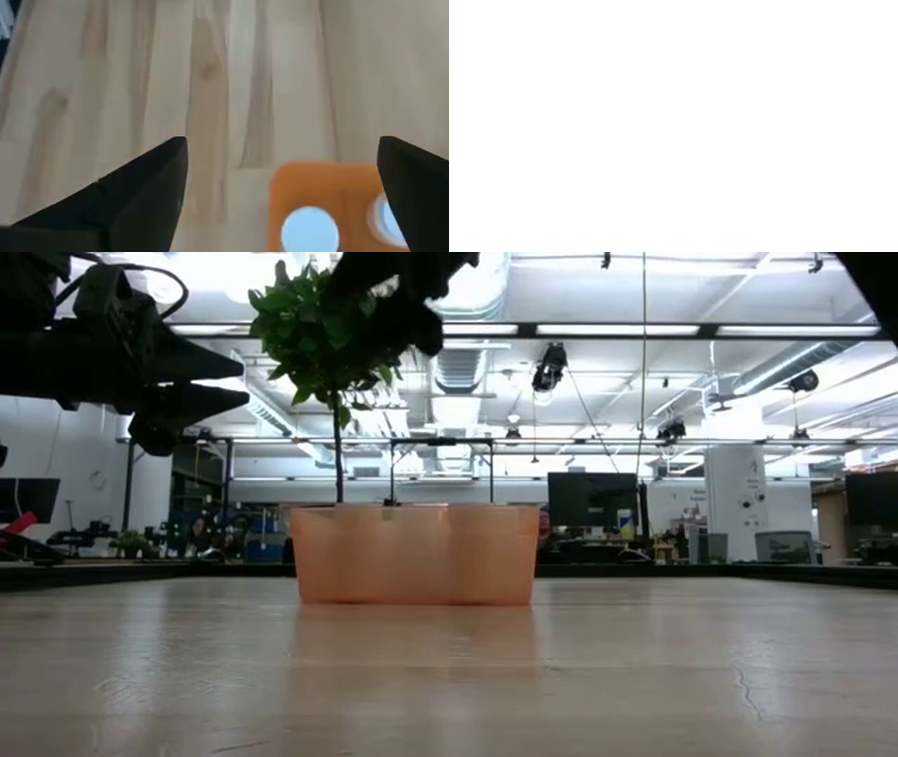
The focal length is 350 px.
Query: Forward distance along the approach axis, fingertips to the basket at [331, 185]?
Result: Approximately 6.3 inches.
Query: Does reaching the basket at [331, 185] mean moving the hand left or right?
Result: Right.
Query: How big a vertical shift, in the end effector's frame, aims the gripper at the basket at [331, 185]?
Result: Down 4.8 inches.
